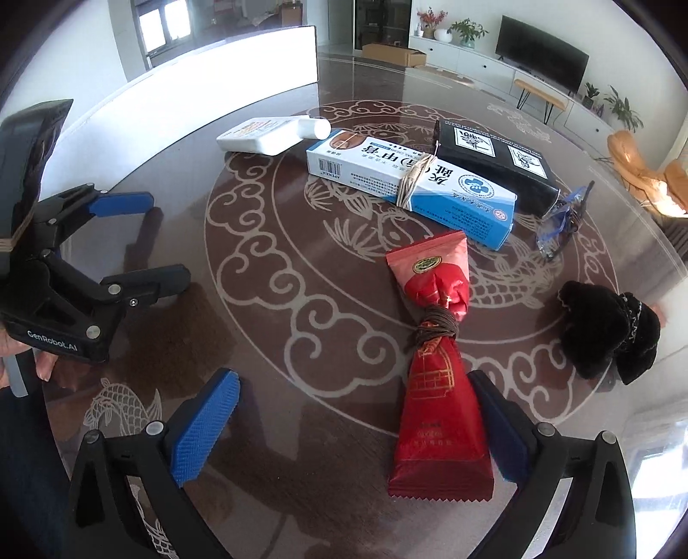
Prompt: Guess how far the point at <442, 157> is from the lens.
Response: 15.5 cm

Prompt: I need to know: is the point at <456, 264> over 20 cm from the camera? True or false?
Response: False

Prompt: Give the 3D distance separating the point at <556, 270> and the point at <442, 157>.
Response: 11.2 cm

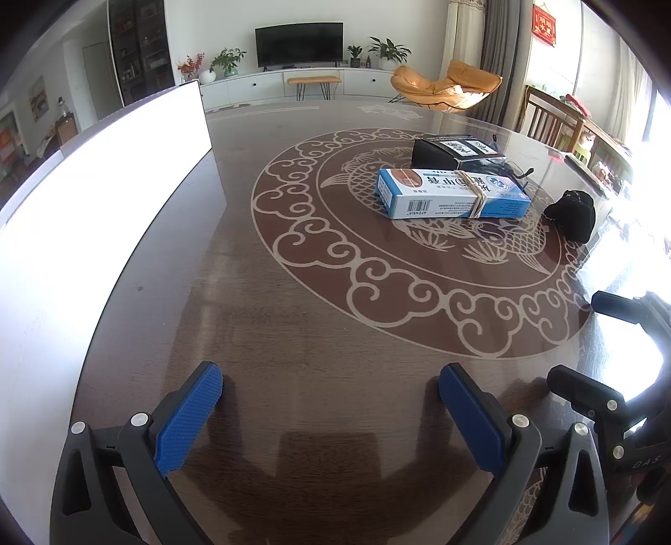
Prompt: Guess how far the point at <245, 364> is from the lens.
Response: 11.7 cm

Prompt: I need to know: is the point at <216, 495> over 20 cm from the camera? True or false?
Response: False

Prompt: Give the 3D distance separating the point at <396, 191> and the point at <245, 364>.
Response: 14.2 cm

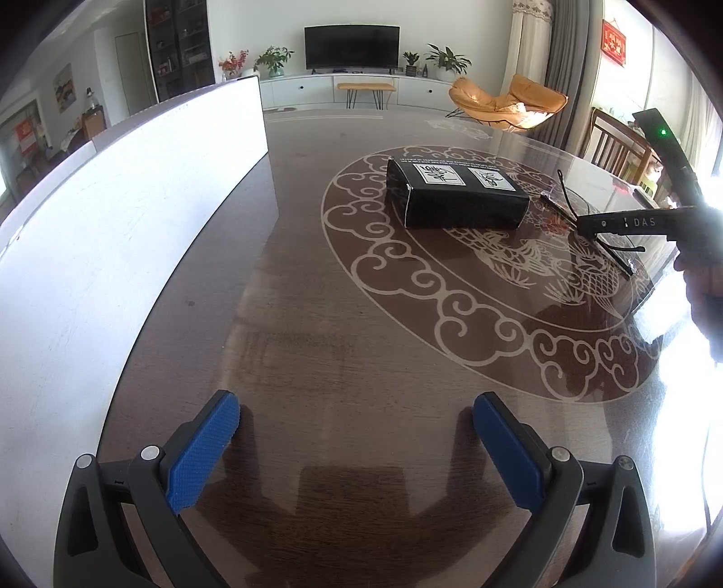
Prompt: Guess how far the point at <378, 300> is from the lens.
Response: 14.8 cm

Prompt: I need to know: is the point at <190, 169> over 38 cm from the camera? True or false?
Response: False

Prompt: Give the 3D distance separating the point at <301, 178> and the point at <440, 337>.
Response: 19.1 cm

